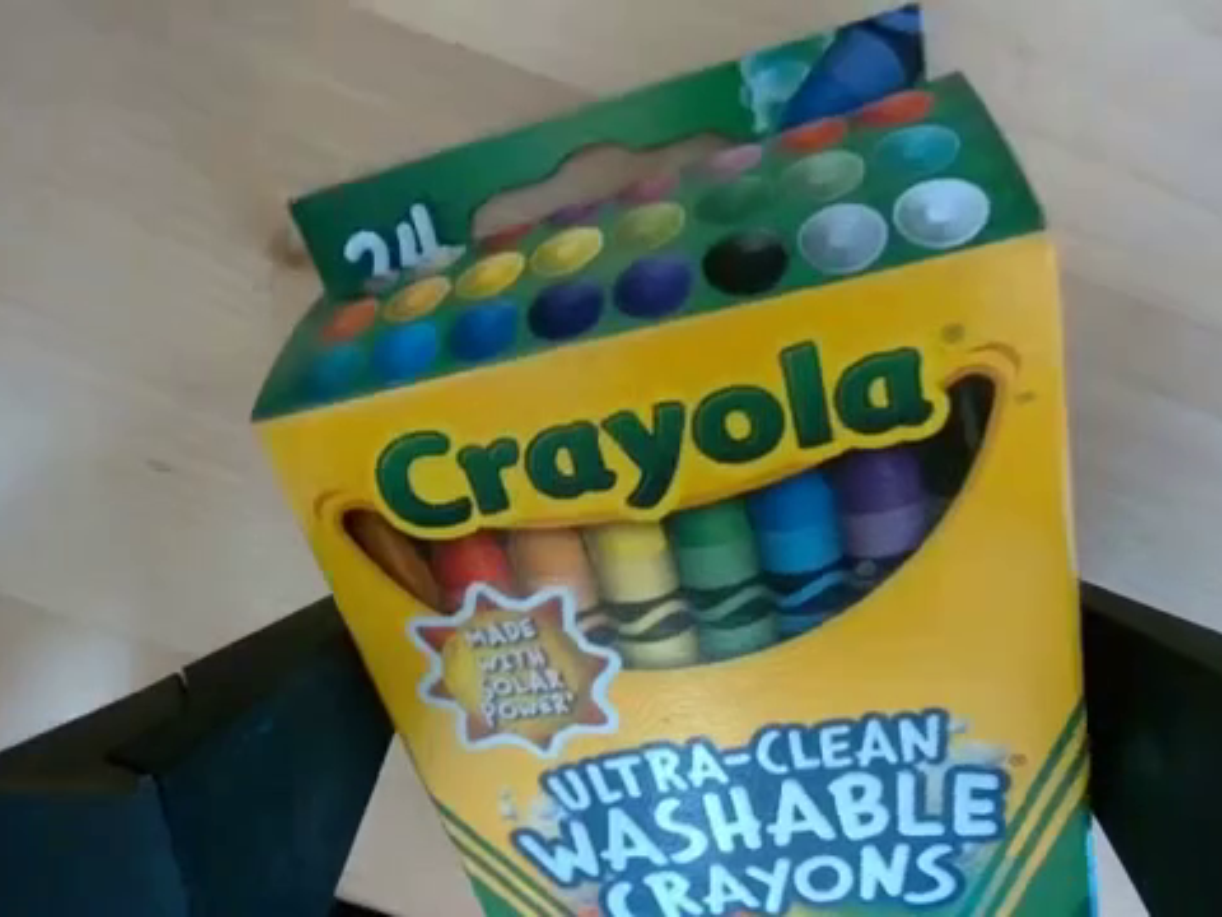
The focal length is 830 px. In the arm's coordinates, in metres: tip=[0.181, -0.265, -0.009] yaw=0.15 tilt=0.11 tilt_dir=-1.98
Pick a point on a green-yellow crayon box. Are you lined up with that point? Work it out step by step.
Green-yellow crayon box: at (660, 419)
Where the gripper would land: (702, 611)
Gap right in the picture ~ -0.005 m
Gap up in the picture ~ 0.037 m
Picture right, in the arm's axes = (cos(yaw), sin(yaw)) = (cos(0.15), sin(0.15)) = (0.989, 0.149)
Picture up, in the arm's axes = (-sin(yaw), cos(yaw)) = (-0.149, 0.989)
Move = gap right * picture right + gap up * picture up = -0.005 * (0.989, 0.149) + 0.037 * (-0.149, 0.989) = (-0.010, 0.036) m
Goal = tip + move = (0.181, -0.265) + (-0.010, 0.036) = (0.171, -0.229) m
Length of the move = sqrt((-0.010)**2 + 0.036**2) = 0.037 m
Lined up (within 0.02 m)? 0.037 >= 0.02, so no
